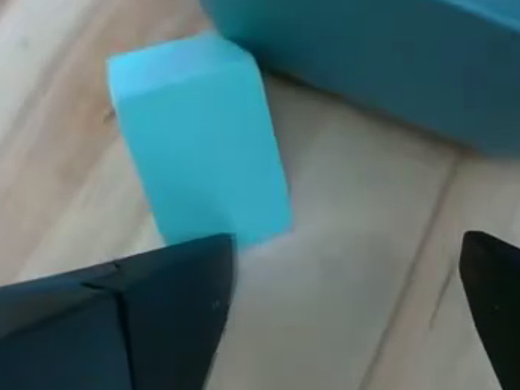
**Question:** Teleop question: on the wrist feed, do I drive up or down to aim at the light cyan block at (203, 143)?
**Answer:** up

**Question:** how far left or right do the fingers have to go to be in line with the light cyan block at (203, 143)
**Answer:** 3.1 cm left

